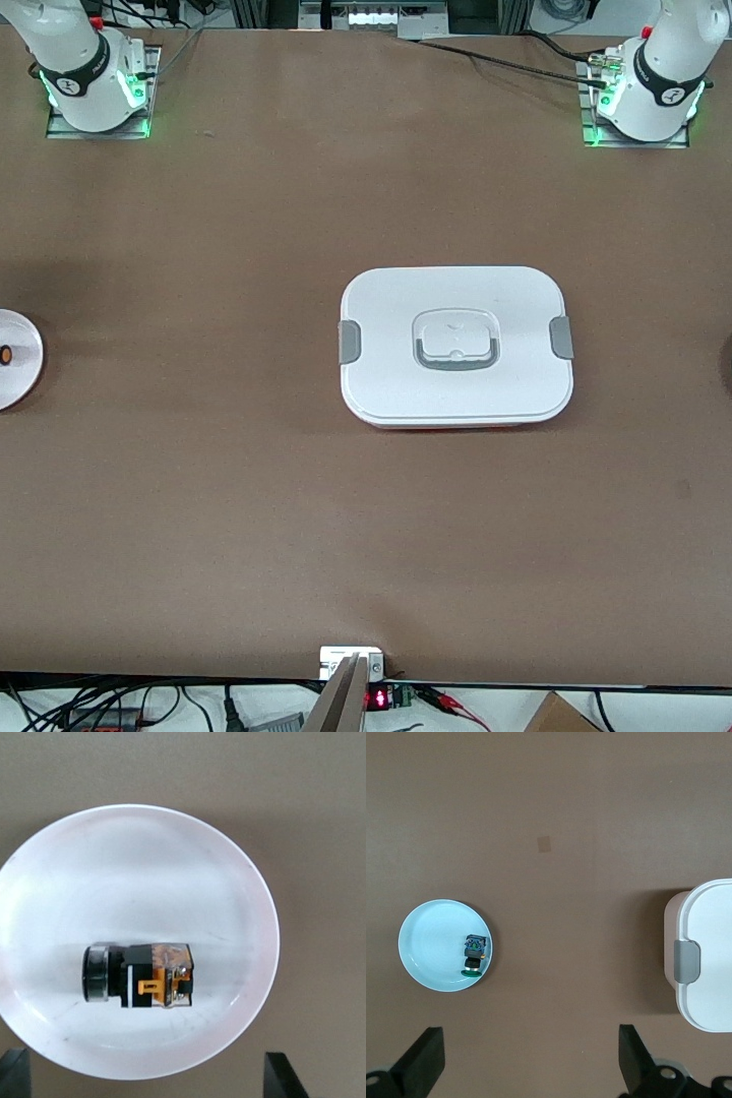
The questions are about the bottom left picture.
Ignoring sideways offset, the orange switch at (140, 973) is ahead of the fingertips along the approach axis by 7.5 cm.
